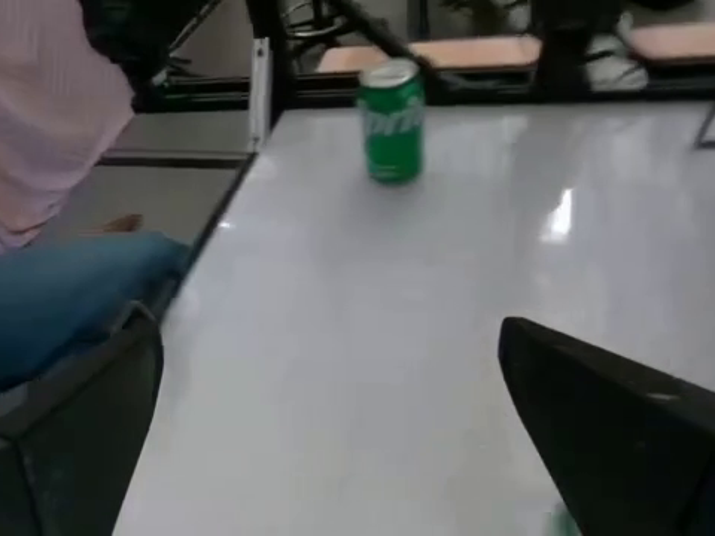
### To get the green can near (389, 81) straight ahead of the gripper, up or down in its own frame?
It's up in the gripper's frame.

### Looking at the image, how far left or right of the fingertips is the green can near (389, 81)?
From here, 91 millimetres to the right.

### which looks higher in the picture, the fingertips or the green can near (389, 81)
In the picture, the green can near (389, 81) appears higher than the fingertips.

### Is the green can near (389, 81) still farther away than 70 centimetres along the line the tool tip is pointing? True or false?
False

